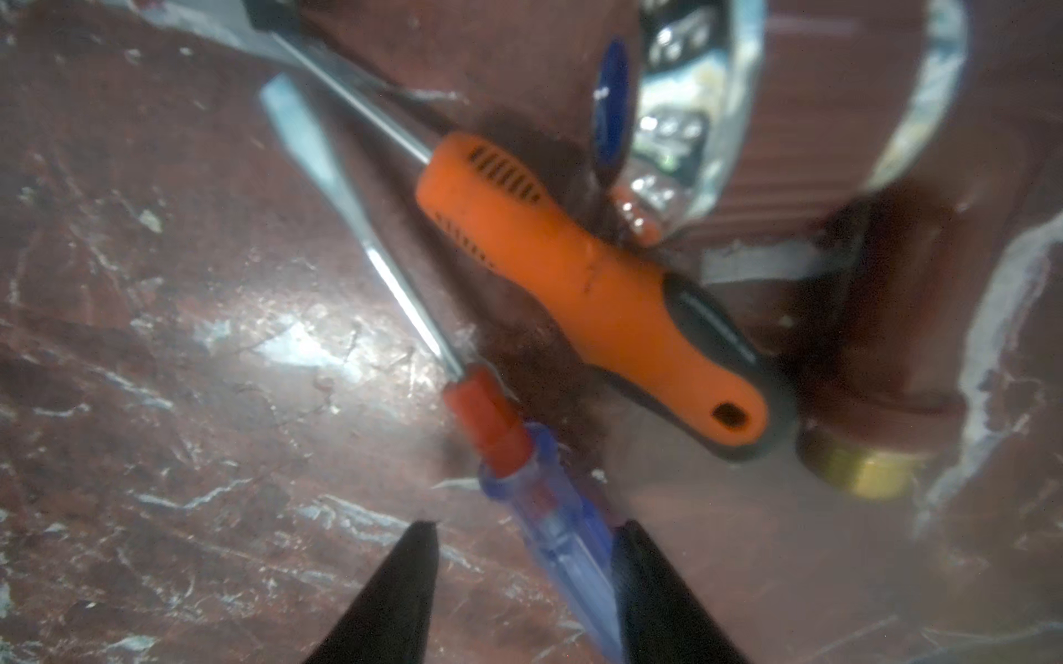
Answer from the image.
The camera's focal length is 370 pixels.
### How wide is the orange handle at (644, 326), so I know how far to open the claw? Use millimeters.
Best guess: 19 millimeters.

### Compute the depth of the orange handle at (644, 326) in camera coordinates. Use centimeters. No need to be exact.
I'd estimate 7 centimeters.

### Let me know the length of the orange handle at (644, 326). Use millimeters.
Best guess, 79 millimeters.

